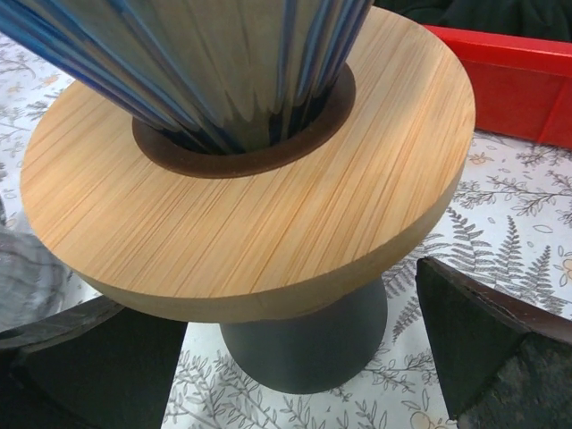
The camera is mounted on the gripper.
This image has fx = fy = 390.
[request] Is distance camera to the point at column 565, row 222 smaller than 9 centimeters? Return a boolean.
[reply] False
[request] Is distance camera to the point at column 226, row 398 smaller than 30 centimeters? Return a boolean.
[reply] True
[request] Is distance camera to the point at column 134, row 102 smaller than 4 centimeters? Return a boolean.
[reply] False
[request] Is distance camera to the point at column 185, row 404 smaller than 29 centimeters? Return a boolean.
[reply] True
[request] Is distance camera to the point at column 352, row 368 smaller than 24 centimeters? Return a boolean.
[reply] True
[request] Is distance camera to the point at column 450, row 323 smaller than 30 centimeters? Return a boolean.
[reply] True
